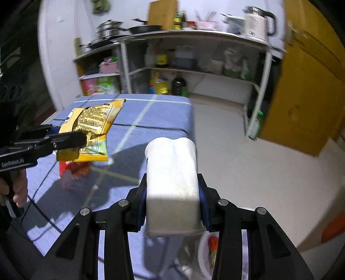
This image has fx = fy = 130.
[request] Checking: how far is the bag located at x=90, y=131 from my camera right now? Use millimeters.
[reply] Approximately 129 millimeters.
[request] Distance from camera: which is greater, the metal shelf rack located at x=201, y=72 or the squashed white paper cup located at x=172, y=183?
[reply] the metal shelf rack
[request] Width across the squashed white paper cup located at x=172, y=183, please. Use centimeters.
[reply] That'd be about 3.7 centimeters.
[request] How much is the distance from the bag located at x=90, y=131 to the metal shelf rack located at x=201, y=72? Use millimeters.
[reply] Straight line: 1048 millimeters.
